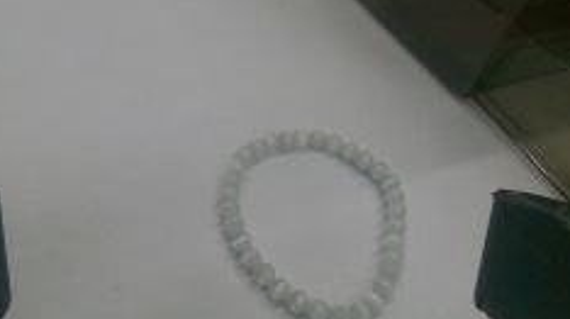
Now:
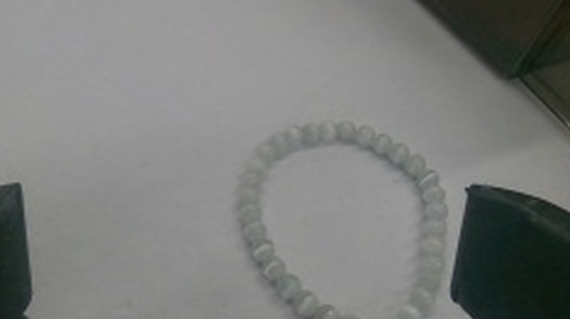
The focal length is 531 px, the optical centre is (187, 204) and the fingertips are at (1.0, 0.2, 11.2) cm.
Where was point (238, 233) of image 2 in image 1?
[218, 227]
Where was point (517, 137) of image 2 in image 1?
[470, 149]
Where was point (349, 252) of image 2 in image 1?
[318, 245]
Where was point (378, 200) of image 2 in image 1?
[345, 201]
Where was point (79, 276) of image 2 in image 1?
[68, 265]
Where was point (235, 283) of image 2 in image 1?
[214, 271]
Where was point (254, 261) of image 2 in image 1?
[232, 252]
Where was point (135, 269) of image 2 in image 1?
[122, 257]
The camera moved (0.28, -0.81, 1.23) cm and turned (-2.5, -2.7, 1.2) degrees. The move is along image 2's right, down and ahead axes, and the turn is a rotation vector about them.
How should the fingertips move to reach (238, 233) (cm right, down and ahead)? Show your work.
Match in image 1: (218, 227)
Lens distortion: small
Corrected for the turn = (218, 227) rotated by (2.5, 2.7, -1.2) degrees = (243, 203)
Disparity in y = 203 − 233 = -30 px
Pixels from centre = 203 − 204 = -1 px
Depth = (focal length × move down − pixels from centre × move ahead) ÷ disparity = (531 × (-0.81) − (-1) × 1.23) ÷ (-30) = (-430.11 − (-1.23)) ÷ (-30) = -428.88 ÷ (-30) = 14.3 cm
Right of the camera = (x − centre x) × depth ÷ focal length = (238 − 187) × 14.3 ÷ 531 = 1.4 cm
Down from the camera = (y − centre y) × depth ÷ focal length = (233 − 204) × 14.3 ÷ 531 = 0.8 cm
From the fingertips = (right, down, depth) − fingertips = (1.4, 0.8, 14.3) − (1.0, 0.2, 11.2) = (0.4, 0.6, 3.1) cm
Would the fingertips close on that exact spot? no
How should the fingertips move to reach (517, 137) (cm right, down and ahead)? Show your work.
Match in image 1: (470, 149)
Lens distortion: small
Corrected for the turn = (470, 149) rotated by (2.5, 2.7, -1.2) degrees = (503, 117)
Disparity in y = 117 − 137 = -20 px
Pixels from centre = 117 − 204 = -87 px
Depth = (focal length × move down − pixels from centre × move ahead) ÷ disparity = (531 × (-0.81) − (-87) × 1.23) ÷ (-20) = (-430.11 − (-107.01)) ÷ (-20) = -323.1 ÷ (-20) = 16.2 cm
Right of the camera = (x − centre x) × depth ÷ focal length = (517 − 187) × 16.2 ÷ 531 = 10.1 cm
Down from the camera = (y − centre y) × depth ÷ focal length = (137 − 204) × 16.2 ÷ 531 = -2.0 cm
From the fingertips = (right, down, depth) − fingertips = (10.1, -2.0, 16.2) − (1.0, 0.2, 11.2) = (9.1, -2.2, 5.0) cm
Would the fingertips close on that exact spot? no
